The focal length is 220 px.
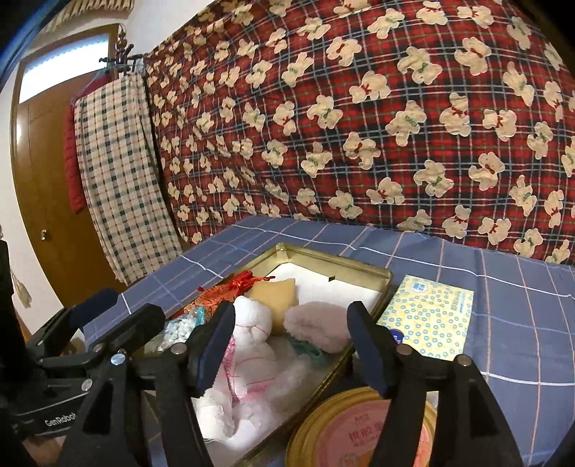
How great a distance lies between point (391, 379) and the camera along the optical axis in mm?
62

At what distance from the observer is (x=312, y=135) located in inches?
16.01

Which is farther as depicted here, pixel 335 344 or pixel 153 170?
pixel 153 170

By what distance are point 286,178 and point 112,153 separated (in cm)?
81.5

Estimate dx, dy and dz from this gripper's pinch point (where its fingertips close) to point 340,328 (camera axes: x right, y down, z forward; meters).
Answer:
(0.044, 0.036, 0.054)

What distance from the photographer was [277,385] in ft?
0.525

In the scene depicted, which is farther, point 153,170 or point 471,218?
point 153,170

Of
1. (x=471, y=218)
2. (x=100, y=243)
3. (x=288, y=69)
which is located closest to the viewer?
(x=471, y=218)

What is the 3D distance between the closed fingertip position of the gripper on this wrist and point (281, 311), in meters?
0.113

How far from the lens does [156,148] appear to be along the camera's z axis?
790mm

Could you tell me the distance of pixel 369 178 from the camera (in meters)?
0.395

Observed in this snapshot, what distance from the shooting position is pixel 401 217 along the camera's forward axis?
0.403 metres

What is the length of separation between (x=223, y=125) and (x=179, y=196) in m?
0.451

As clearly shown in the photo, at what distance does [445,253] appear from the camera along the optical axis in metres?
0.325

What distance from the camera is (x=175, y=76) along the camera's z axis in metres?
0.528

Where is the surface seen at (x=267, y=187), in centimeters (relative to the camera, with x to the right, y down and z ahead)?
(-6.1, -16.1, 57.9)

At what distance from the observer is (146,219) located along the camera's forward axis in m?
0.843

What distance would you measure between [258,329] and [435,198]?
14.67 inches

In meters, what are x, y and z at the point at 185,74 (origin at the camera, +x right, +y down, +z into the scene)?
(-0.348, -0.572, 0.502)

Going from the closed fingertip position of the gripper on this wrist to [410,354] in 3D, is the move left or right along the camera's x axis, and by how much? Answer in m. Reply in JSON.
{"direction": "right", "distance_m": 0.046}

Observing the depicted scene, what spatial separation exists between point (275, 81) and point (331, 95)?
0.134 m

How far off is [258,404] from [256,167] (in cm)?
52.2

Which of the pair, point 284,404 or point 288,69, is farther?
point 288,69

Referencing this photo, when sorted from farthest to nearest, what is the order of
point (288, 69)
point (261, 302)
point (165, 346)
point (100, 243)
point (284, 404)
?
point (100, 243) > point (288, 69) > point (261, 302) > point (165, 346) > point (284, 404)

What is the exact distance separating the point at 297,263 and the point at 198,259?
24.7 centimetres

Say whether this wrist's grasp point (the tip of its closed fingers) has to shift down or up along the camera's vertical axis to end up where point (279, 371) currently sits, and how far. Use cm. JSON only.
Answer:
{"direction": "down", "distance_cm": 7.5}

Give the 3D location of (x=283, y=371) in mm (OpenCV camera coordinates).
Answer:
(-6, 111, 175)
